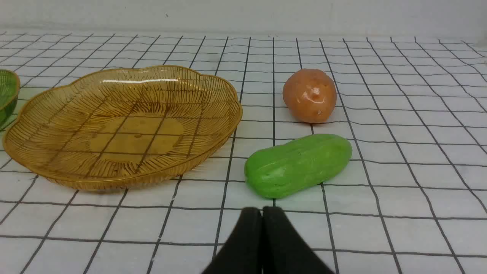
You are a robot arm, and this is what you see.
camera range to the potato at (309, 95) (m): 0.409
the cucumber at (298, 164) aperture needed (m): 0.051
grip width for the potato at (309, 95) (m): 0.067
the cucumber at (298, 164) distance from viewpoint (m): 0.322
depth to the green plate at (7, 91) (m): 0.438
